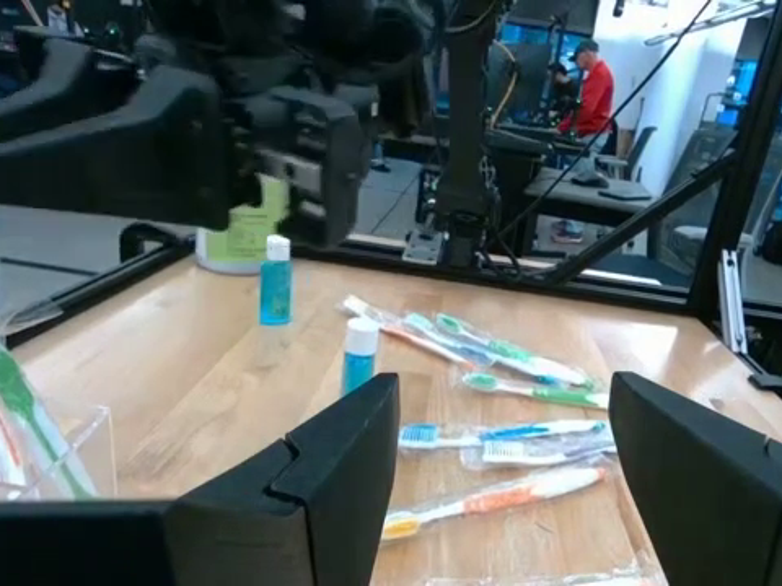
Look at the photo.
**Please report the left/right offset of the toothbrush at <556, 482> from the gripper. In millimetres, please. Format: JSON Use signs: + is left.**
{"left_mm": -61}

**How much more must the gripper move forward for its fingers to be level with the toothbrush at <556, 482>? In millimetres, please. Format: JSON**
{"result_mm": 206}

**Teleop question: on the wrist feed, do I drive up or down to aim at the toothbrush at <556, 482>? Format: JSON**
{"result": "down"}

